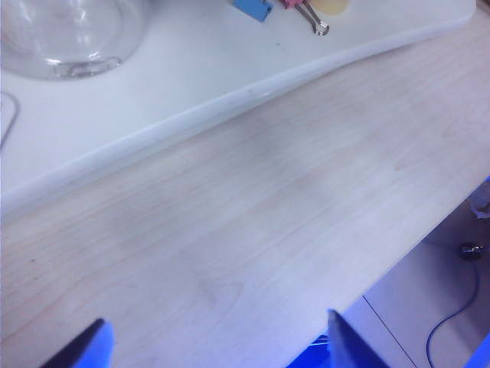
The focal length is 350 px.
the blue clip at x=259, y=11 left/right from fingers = Right by 1.3 cm.
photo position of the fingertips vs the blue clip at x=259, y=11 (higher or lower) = Lower.
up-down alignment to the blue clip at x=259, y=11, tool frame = Up by 6.6 cm.
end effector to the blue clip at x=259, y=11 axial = 21.6 cm.
